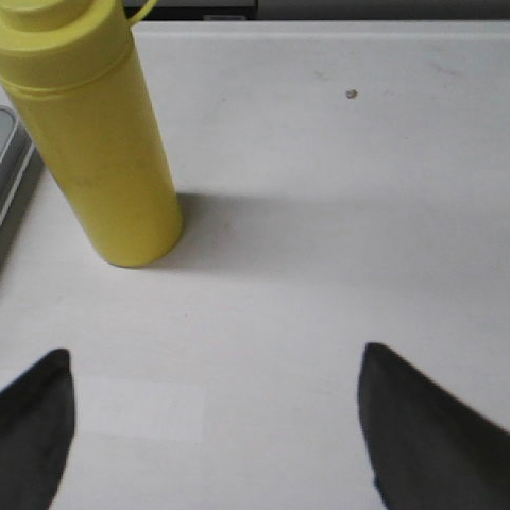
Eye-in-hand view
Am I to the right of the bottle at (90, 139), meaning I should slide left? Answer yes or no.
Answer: yes
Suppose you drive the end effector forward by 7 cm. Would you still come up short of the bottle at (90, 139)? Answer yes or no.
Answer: yes
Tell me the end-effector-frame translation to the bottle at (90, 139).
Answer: 6.1 cm left, then 3.1 cm up, then 14.0 cm forward
